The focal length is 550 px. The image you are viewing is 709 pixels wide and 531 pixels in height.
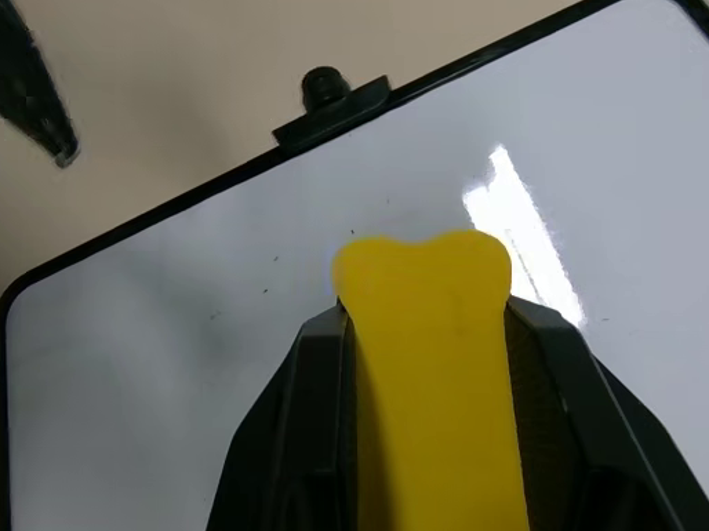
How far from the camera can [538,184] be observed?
11.5 centimetres

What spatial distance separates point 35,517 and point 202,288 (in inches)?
2.53

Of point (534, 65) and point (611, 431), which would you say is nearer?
point (611, 431)

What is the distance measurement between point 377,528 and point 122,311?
84 mm

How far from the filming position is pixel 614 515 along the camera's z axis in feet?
0.20

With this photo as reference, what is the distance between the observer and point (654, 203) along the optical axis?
0.356 ft

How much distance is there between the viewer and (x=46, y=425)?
13.1 centimetres

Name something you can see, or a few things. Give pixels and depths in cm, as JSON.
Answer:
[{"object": "yellow eraser", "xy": [426, 356], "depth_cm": 9.2}]

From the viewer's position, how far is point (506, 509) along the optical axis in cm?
8.1

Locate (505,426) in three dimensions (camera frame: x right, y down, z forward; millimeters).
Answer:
(24, 26, 86)

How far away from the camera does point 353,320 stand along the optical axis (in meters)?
0.10

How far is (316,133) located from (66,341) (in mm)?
80

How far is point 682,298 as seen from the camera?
0.10 meters

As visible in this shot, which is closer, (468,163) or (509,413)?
(509,413)

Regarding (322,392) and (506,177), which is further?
(506,177)

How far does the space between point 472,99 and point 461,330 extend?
58 mm

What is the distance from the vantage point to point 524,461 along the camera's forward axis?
0.08 metres

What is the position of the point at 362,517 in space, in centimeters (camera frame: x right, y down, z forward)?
(0.1, 3.9, 8.4)
